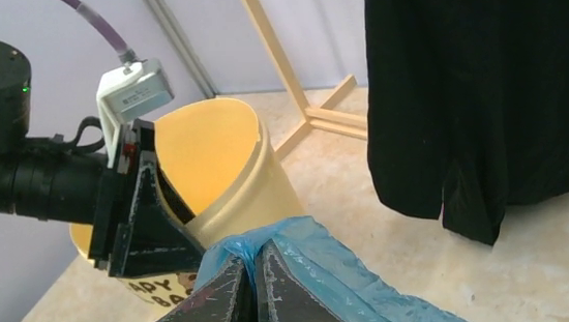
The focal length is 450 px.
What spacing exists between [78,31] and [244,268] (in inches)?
37.65

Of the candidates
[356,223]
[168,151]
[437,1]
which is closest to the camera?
[437,1]

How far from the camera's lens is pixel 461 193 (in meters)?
0.421

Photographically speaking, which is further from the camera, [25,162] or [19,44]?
[19,44]

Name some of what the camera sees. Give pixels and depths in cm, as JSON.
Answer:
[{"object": "black cloth garment", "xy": [532, 65], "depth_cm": 35.0}]

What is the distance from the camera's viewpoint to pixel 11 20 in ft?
2.696

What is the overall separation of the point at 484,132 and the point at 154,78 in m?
0.258

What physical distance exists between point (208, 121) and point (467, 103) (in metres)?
0.313

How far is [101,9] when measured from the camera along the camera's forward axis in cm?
95.9

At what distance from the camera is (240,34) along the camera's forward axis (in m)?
1.003

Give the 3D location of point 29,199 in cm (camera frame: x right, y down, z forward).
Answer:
(-17.8, 2.7, 30.3)

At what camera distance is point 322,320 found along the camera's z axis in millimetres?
79

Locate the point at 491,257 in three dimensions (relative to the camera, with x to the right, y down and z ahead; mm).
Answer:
(238, 111, 516)

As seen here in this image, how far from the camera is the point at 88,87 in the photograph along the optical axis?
942 mm

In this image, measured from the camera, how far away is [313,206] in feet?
2.295

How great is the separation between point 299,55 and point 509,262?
617mm

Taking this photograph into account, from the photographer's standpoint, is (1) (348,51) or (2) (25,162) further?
(1) (348,51)

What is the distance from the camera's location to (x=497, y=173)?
1.306 ft
